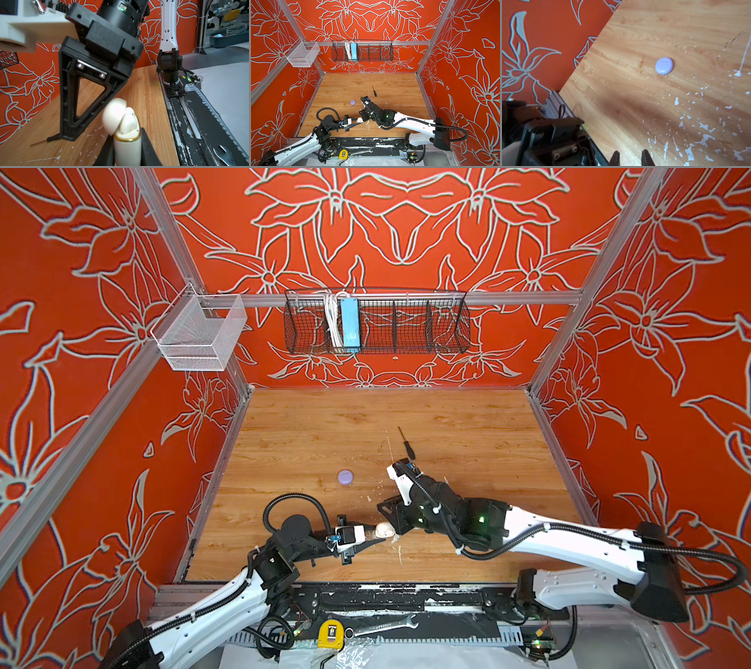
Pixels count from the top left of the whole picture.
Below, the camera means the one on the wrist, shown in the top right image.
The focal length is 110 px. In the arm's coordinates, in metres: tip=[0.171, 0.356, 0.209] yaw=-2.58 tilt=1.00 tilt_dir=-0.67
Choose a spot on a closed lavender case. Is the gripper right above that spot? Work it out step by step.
Closed lavender case: at (664, 65)
Spot straight below the gripper: (669, 151)
Error right in the picture: about 0.023 m, after correcting for the viewing angle (in raw pixels, the point is left of the landing spot)
Error up in the picture: about 0.203 m
Picture right, in the arm's axes = (cos(yaw), sin(yaw)) = (cos(-2.58), sin(-2.58)) = (-0.846, -0.533)
Picture up, in the arm's axes = (-sin(yaw), cos(yaw)) = (0.533, -0.846)
Move = error right * picture right + error up * picture up = 0.023 * (-0.846, -0.533) + 0.203 * (0.533, -0.846) = (0.089, -0.184) m
Target = tip + move = (0.171, 0.356) + (0.089, -0.184) = (0.260, 0.172) m
Distance to move = sqrt(0.089^2 + (-0.184)^2) = 0.204 m
Lined up (within 0.02 m)? 0.204 >= 0.02, so no
